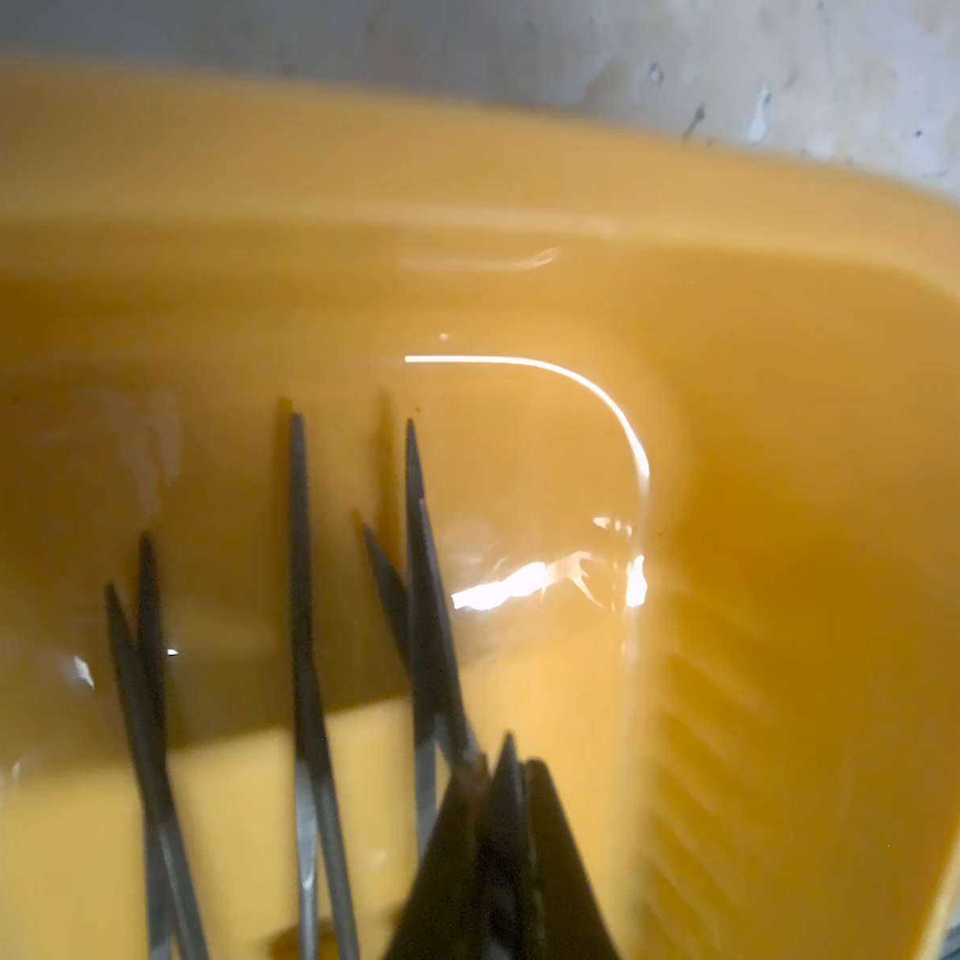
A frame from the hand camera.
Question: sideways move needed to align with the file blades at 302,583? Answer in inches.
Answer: left by 1.5

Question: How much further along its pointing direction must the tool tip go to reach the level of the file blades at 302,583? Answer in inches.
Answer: 0.7

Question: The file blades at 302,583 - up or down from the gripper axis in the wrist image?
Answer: up

